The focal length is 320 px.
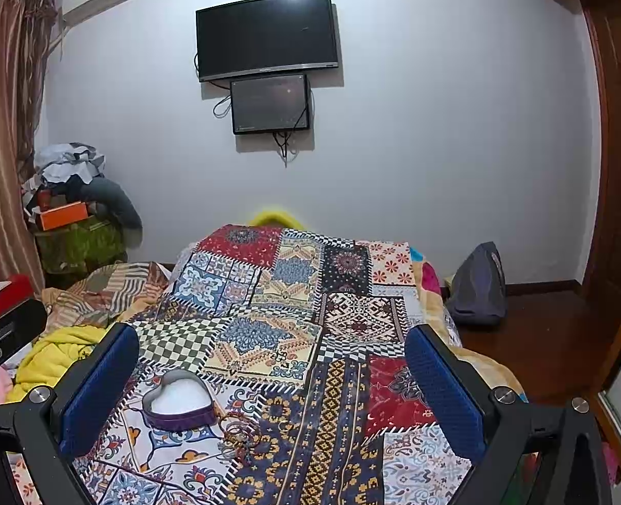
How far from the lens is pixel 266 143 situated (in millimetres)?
1577

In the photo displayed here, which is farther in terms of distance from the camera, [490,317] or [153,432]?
[490,317]

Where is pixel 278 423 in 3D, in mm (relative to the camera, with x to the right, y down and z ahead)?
(-38, 239, 393)

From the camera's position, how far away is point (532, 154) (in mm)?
1432

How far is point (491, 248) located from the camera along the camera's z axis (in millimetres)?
1539

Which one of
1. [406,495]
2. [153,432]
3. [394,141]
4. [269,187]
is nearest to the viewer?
[406,495]

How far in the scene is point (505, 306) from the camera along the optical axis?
1415 millimetres

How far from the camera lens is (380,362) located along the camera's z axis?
1.584 ft

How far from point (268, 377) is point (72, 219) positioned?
155.4 cm

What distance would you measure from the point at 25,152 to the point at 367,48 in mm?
2288

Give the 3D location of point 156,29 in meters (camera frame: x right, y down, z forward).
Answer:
(-0.864, -1.322, 1.360)

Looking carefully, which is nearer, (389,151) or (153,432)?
(153,432)

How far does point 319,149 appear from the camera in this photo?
156.6 centimetres

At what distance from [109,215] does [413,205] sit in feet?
5.774

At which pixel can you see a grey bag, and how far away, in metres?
(479, 284), 1.464 metres

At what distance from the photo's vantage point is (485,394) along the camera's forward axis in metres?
0.073

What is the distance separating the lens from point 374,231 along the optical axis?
5.562 feet

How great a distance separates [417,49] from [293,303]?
141.4 centimetres
